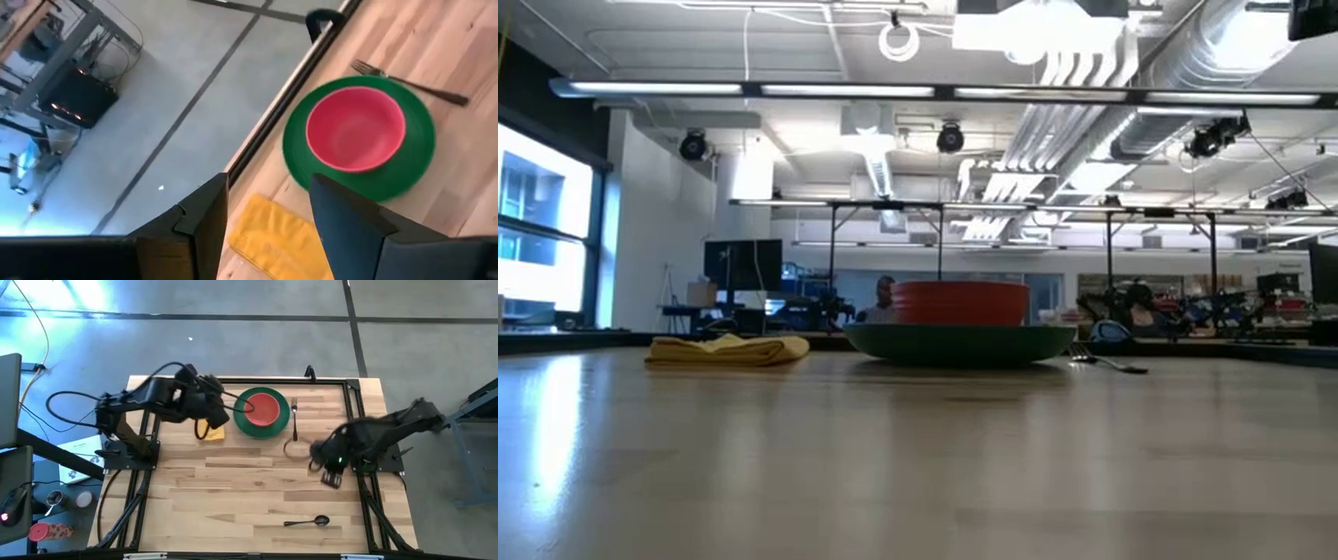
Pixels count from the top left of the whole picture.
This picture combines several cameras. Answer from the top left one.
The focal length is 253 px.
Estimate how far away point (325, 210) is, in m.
0.089
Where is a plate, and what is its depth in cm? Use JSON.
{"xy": [417, 168], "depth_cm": 38.4}
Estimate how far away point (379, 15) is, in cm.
53.7
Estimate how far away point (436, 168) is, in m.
0.385
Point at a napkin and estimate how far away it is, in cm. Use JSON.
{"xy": [274, 233], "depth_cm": 44.8}
